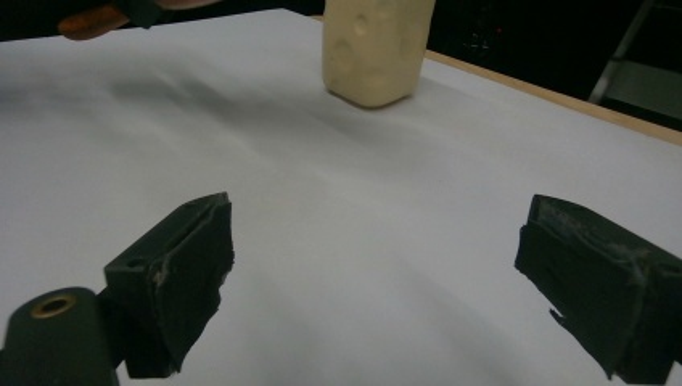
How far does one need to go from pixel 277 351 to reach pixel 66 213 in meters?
0.163

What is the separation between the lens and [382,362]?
154mm

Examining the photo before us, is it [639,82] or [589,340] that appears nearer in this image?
[589,340]

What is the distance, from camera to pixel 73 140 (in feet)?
0.903

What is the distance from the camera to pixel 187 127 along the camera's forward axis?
11.80 inches

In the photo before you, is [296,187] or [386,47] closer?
[296,187]

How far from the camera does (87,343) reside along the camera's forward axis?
2.00 inches

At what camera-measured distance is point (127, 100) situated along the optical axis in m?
0.333

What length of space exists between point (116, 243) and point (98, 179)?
7.0cm

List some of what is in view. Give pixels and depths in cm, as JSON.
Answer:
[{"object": "holder", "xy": [375, 49], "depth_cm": 30.4}]

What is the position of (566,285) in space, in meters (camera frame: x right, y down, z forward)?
(0.051, 0.021, 0.078)

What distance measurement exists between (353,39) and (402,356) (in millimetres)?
260

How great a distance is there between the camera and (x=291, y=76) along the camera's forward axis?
401mm

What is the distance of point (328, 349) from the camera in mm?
157

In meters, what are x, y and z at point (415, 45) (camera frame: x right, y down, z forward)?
(0.071, -0.139, 0.330)

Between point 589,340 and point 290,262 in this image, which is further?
point 290,262

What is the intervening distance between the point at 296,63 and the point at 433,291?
1.132 feet

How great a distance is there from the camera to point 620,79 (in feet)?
4.484
